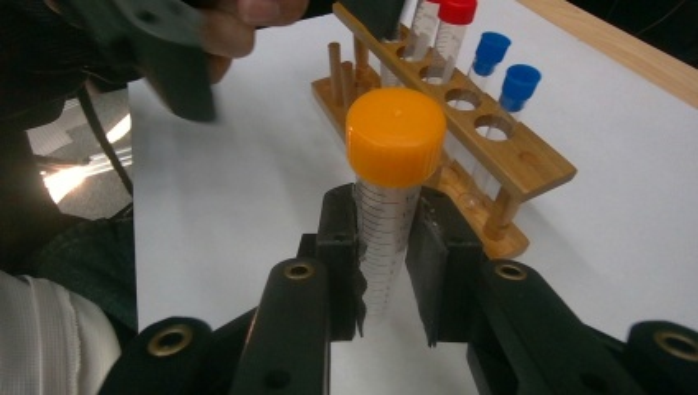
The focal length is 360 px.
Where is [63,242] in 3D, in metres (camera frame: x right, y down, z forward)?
(-0.257, 0.040, 0.320)

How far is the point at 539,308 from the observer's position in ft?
0.197

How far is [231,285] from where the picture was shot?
0.806 feet

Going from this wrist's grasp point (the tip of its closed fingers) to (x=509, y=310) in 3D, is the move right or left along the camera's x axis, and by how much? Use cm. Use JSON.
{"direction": "right", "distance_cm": 1.8}

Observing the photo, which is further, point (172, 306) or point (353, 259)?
point (172, 306)

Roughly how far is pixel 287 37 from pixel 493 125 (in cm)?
33.3

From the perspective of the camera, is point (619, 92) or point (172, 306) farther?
point (619, 92)

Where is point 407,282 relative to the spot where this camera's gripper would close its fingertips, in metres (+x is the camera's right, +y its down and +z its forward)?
(0.031, 0.048, 0.127)

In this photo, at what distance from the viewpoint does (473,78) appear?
0.694 feet

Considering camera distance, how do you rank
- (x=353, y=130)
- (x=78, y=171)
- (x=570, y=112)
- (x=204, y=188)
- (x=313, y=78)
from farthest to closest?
(x=78, y=171) > (x=313, y=78) > (x=570, y=112) > (x=204, y=188) > (x=353, y=130)

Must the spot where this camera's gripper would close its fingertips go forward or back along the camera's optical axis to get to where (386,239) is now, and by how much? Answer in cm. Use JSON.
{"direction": "back", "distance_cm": 2.3}

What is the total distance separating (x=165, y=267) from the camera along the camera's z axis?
25.8 cm

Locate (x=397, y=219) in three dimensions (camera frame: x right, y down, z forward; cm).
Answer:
(1.2, 0.5, 8.3)

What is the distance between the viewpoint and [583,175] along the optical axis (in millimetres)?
289

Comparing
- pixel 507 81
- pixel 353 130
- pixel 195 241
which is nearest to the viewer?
pixel 353 130

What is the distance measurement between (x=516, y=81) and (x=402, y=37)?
131 millimetres

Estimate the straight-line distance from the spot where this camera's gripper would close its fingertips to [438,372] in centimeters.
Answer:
13.7

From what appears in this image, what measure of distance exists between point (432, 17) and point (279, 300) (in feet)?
0.747

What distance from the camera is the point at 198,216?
0.284 metres

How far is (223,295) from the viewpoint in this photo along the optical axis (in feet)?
0.792

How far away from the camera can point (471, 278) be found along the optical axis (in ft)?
0.246

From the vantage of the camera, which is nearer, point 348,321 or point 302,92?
point 348,321

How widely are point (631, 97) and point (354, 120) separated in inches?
15.91

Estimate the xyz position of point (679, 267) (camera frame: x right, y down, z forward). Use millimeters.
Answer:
(221, 46, 237)

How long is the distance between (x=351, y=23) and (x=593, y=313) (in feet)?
0.894

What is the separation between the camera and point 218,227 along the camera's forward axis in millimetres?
276

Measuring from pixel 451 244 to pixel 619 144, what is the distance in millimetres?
324
